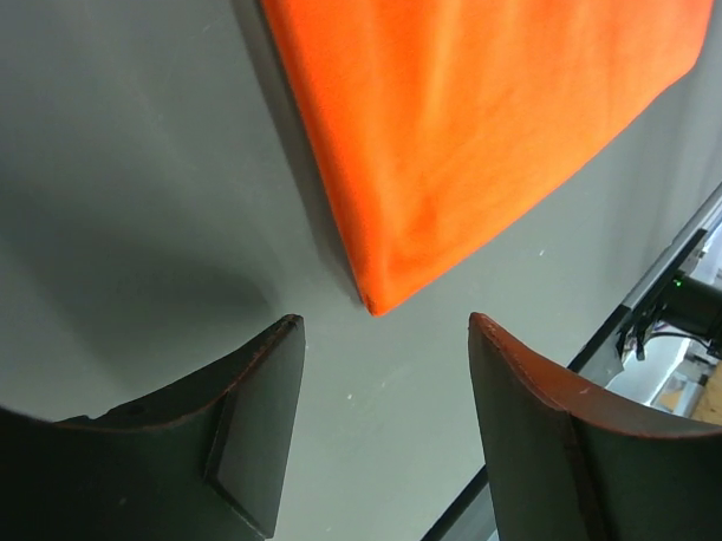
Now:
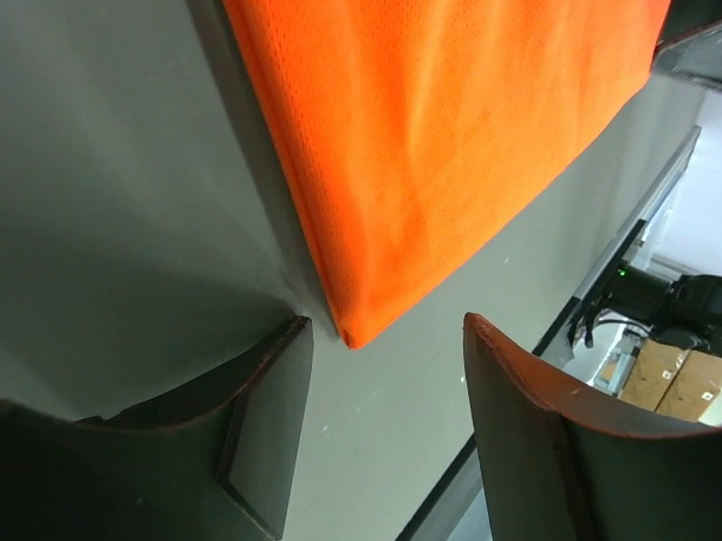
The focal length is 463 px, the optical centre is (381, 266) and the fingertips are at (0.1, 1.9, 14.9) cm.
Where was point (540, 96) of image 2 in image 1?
[564, 75]
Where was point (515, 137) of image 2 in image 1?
[537, 118]
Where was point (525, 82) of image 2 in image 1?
[547, 60]
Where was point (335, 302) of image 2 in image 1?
[356, 266]
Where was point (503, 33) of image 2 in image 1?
[523, 12]
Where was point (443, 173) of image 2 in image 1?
[465, 147]
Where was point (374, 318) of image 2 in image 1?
[396, 287]
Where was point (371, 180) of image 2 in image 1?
[392, 147]
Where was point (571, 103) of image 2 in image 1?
[599, 84]
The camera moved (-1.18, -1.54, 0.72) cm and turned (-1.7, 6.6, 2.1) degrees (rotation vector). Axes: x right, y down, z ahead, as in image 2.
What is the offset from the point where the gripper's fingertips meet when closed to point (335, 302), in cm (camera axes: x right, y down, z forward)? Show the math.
Match in image 1: (356, 266)
Lens distortion: small
Corrected for the turn = (356, 266) rotated by (1.7, -6.6, -2.1) degrees = (302, 254)
Shift in y = 254 - 302 = -48 px
Pixels from centre = 254 - 266 = -12 px
Depth = (focal length * move down - pixels from centre * move ahead) / shift = (463 * (-1.54) - (-12) * 0.72) / (-48) = (-713.02 - (-8.64)) / (-48) = -704.38 / (-48) = 14.7 cm
Right of the camera = (x - centre x) * depth / focal length = (335 - 381) * 14.7 / 463 = -1.5 cm
Down from the camera = (y - centre y) * depth / focal length = (302 - 266) * 14.7 / 463 = 1.1 cm
Offset = (right, down, depth) - fingertips = (-1.5, 1.1, 14.7) - (0.1, 1.9, 14.9) = (-1.6, -0.8, -0.2) cm
Would closing now pinch that exact spot? yes
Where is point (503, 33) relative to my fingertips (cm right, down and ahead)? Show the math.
Match in image 1: (523, 12)
Lens distortion: small
Corrected for the turn = (523, 12) rotated by (1.7, -6.6, -2.1) degrees = (459, -3)
Shift in x = 459 - 503 = -44 px
Pixels from centre = 459 - 381 = 78 px
Depth = (focal length * move right - pixels from centre * move ahead) / shift = (463 * (-1.18) - 78 * 0.72) / (-44) = (-546.34 - 56.16) / (-44) = -602.5 / (-44) = 13.7 cm
Right of the camera = (x - centre x) * depth / focal length = (503 - 381) * 13.7 / 463 = 3.6 cm
Down from the camera = (y - centre y) * depth / focal length = (33 - 266) * 13.7 / 463 = -6.9 cm
Offset = (right, down, depth) - fingertips = (3.6, -6.9, 13.7) - (0.1, 1.9, 14.9) = (3.5, -8.8, -1.2) cm
Would closing now pinch that exact spot? no
